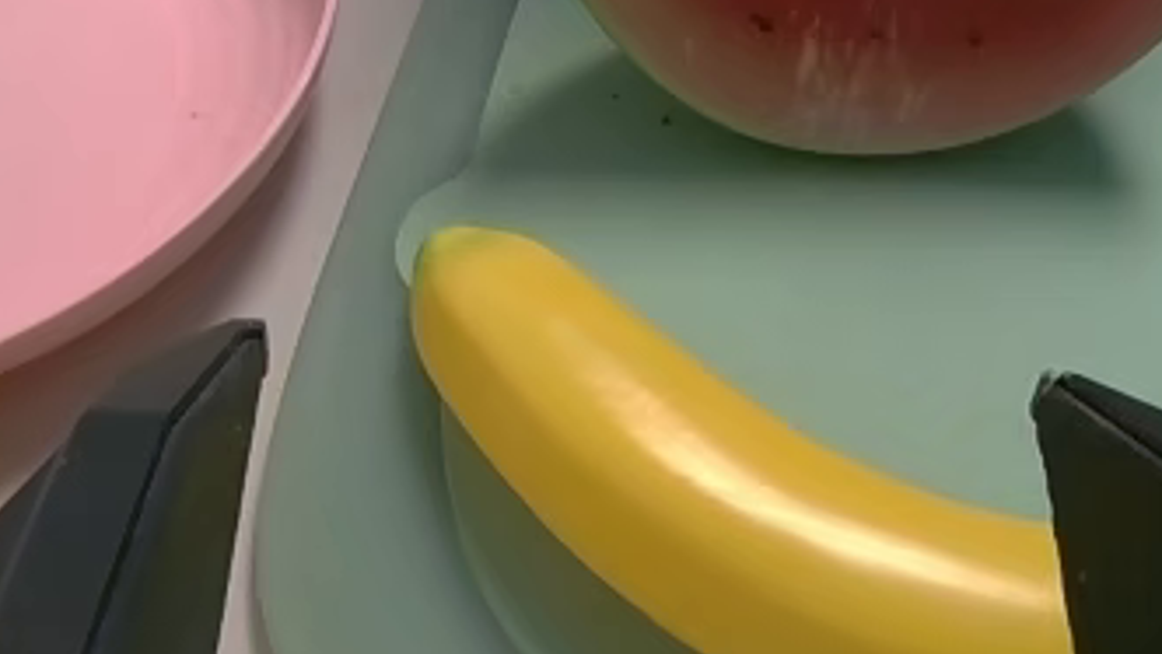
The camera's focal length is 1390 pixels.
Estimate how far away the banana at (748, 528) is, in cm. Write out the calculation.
Real span ≈ 3.5 cm
Edges: (687, 640), (800, 435)
Span in the image = √((800 − 687)² + (640 − 435)²) = 234 px
Depth = focal length × real span ÷ span in the image = 1390 × 3.5 ÷ 234 = 20.8 cm
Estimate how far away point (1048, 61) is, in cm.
25.6
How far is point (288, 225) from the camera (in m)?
0.28
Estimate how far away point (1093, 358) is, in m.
0.25
